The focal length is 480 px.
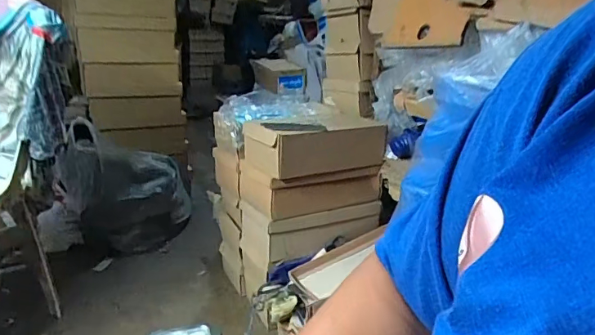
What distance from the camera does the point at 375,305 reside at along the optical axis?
323 millimetres

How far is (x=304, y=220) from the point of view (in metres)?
1.12

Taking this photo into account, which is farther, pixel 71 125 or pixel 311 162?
pixel 71 125

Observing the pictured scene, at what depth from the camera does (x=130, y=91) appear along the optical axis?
6.156ft

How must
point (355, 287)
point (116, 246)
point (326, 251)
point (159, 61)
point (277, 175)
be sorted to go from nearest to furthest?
point (355, 287)
point (277, 175)
point (326, 251)
point (116, 246)
point (159, 61)

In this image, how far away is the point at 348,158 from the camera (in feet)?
3.77

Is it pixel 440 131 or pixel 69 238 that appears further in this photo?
pixel 69 238

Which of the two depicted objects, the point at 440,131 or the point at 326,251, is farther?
the point at 326,251

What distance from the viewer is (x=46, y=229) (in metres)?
1.50

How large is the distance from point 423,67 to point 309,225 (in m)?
0.44

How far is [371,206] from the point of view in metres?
1.21

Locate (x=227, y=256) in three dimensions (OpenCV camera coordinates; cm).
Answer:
(-20.2, 25.7, 138.7)

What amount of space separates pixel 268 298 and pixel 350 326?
0.80 m

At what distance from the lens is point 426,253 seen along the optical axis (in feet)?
0.92

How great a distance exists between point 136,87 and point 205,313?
3.178ft

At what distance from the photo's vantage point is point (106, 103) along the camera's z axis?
66.42 inches

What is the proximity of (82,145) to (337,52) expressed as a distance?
86.4 centimetres

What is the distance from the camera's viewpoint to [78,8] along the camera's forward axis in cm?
167.6

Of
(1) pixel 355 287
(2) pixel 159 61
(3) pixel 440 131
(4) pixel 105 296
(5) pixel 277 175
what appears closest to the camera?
(1) pixel 355 287

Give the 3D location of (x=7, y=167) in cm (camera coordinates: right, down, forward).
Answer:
(-64.4, -0.1, 106.4)

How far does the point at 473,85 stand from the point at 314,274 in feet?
1.89

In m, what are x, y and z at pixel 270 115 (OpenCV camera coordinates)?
(-0.067, -0.132, 1.215)

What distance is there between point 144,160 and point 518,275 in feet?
5.07
